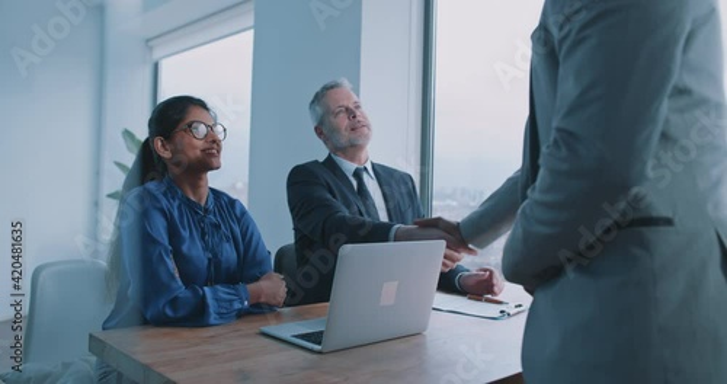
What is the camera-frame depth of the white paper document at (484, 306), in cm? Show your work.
Edge pixels: (434, 298), (526, 310)
Physical span parallel to the image plane ≈ 28.1 cm
Apparent span = √((526 - 434)² + (310 - 298)²) = 93 px
Focal length ≈ 530 px
Distance = focal length · physical span / apparent span = 530 · 28.1 / 93 = 160.1 cm
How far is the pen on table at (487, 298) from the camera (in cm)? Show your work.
Edge pixels: (466, 295), (508, 302)
Physical span parallel to the image plane ≈ 13.6 cm
Apparent span = √((508 - 466)² + (302 - 295)²) = 43 px
Distance = focal length · physical span / apparent span = 530 · 13.6 / 43 = 167.6 cm
